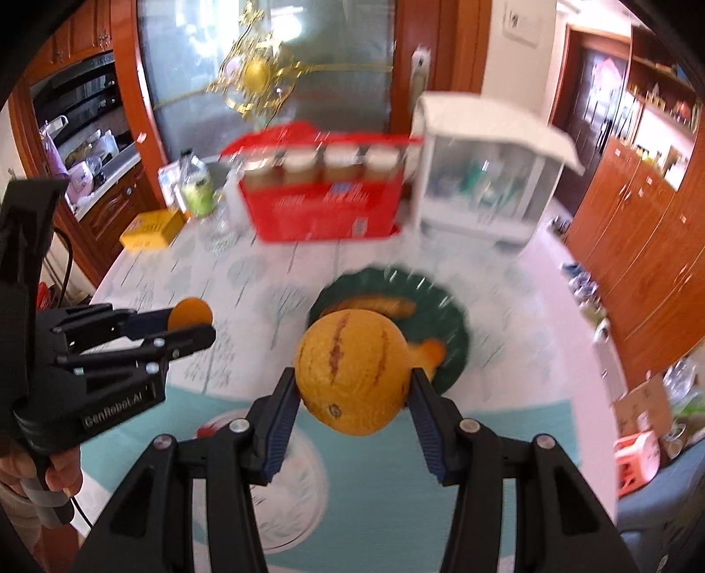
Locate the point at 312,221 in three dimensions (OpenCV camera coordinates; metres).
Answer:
(-0.074, -0.148, 0.467)

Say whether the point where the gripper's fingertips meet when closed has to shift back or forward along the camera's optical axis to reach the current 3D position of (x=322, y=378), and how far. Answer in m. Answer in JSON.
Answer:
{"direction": "back", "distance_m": 0.033}

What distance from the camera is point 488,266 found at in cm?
48.8

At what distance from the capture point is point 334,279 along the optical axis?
1.521 ft

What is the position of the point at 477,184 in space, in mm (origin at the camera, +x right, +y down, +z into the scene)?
(214, -203, 397)

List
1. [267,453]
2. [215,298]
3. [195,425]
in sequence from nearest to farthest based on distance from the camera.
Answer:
[267,453] → [195,425] → [215,298]

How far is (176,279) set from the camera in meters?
0.467

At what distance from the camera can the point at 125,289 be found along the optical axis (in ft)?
1.486

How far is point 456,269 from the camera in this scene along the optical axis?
0.480m

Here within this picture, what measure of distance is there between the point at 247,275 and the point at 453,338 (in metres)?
0.370

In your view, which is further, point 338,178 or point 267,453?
point 338,178

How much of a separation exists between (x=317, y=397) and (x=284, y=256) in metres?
0.437

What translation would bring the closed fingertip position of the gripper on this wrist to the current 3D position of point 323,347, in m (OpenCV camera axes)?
(-0.013, -0.020, -0.028)

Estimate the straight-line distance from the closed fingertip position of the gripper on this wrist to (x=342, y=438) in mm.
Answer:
224

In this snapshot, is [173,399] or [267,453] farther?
[173,399]

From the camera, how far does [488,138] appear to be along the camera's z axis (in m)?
0.305

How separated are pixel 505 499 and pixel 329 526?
0.230 metres

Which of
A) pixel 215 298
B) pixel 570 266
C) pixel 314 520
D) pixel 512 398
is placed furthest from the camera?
pixel 570 266

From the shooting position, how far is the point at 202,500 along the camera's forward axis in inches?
9.45

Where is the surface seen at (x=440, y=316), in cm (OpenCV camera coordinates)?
(13.4, 2.0, 39.9)

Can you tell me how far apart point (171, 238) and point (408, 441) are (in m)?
0.660

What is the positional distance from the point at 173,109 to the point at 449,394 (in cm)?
84.4

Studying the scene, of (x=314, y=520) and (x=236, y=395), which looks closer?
(x=314, y=520)

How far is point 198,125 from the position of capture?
474mm

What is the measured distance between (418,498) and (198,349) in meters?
0.295

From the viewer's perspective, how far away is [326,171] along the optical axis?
0.393 meters

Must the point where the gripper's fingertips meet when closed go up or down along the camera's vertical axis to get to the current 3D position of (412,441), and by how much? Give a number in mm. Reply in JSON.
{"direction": "down", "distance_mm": 140}
